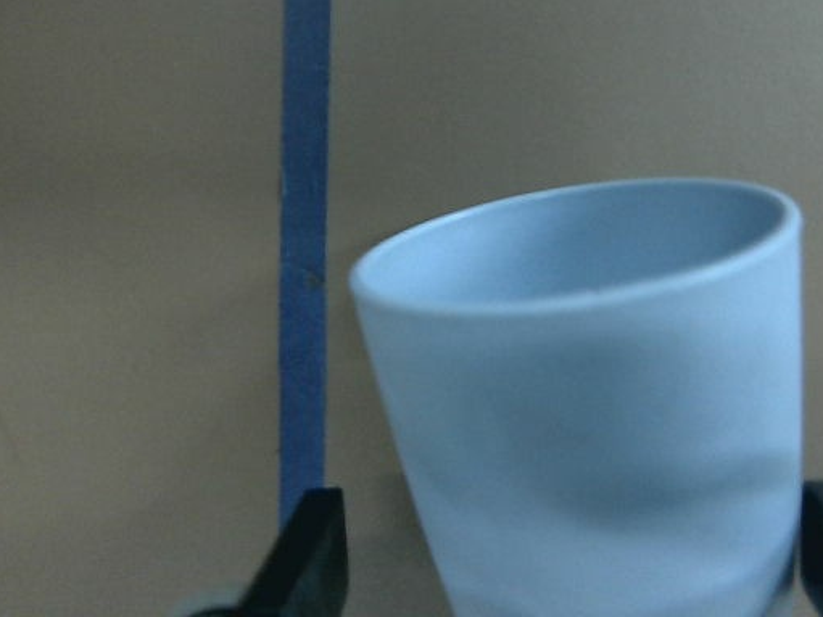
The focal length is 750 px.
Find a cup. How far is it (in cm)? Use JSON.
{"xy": [585, 347], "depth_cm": 13.7}
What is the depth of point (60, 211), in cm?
15.7
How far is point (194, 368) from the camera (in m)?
0.17
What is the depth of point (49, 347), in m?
0.16
